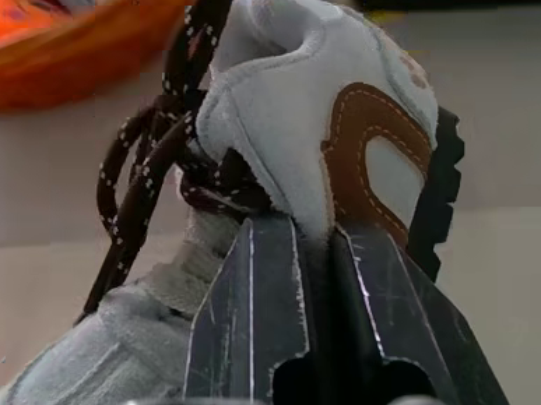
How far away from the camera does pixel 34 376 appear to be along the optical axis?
0.341 feet

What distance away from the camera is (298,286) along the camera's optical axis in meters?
0.07

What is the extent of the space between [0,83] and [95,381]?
24.4 cm

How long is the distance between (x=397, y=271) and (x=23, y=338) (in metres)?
0.20

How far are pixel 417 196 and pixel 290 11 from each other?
0.173 feet

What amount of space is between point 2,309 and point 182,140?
0.17m

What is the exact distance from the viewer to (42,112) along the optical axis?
321 mm

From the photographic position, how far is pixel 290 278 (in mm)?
72

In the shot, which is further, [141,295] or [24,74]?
[24,74]

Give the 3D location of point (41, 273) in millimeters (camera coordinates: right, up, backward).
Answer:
(-104, -32, -249)

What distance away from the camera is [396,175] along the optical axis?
0.405 ft

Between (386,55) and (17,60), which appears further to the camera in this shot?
(17,60)

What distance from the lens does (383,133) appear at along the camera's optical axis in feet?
0.41

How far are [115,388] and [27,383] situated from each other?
1.9cm

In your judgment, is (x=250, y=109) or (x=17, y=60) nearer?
(x=250, y=109)

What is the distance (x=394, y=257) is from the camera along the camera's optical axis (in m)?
0.08

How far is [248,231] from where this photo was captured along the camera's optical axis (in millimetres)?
88

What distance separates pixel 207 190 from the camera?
11.0 cm

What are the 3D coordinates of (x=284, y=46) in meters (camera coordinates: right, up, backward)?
(0.003, 0.038, -0.133)

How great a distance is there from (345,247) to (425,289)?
0.048 ft

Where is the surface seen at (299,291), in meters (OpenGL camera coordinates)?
(0.004, -0.011, -0.070)
